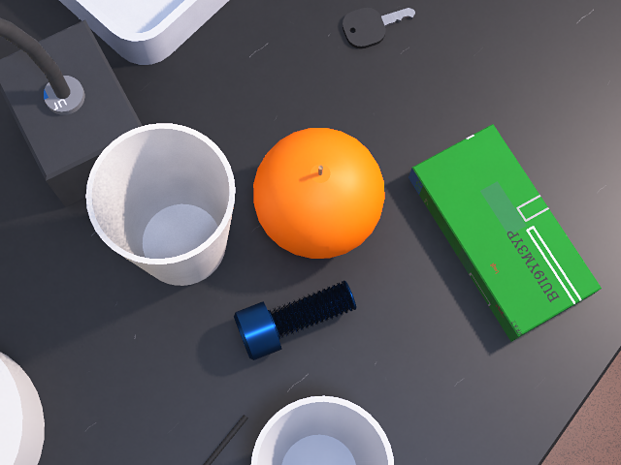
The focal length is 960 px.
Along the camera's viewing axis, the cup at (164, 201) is 60.3 centimeters out.
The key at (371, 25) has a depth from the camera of 64.8 centimeters.
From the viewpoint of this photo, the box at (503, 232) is 59.1 centimeters away.
